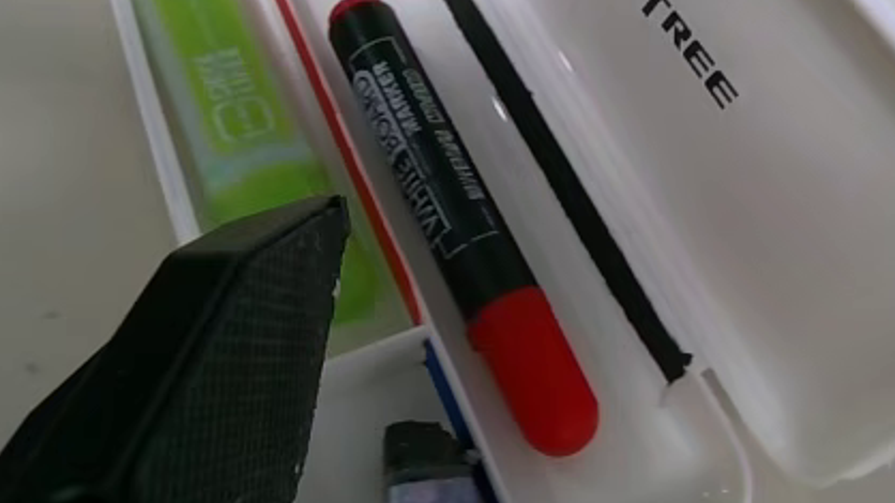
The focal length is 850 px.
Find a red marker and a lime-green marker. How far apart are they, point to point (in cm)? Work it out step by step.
Red marker: pixel (510, 324), depth ≈ 18.4 cm
Lime-green marker: pixel (253, 163), depth ≈ 19.7 cm
Difference across the image ≈ 7.0 cm
Depth difference = 19.7 - 18.4 = 1.3 cm
Straight-line distance = sqrt(difference across the image^2 + depth difference^2) = sqrt(7.0^2 + 1.3^2) = 7.1 cm
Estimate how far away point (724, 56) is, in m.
0.181
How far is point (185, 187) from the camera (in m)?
0.196
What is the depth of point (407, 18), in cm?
25.2
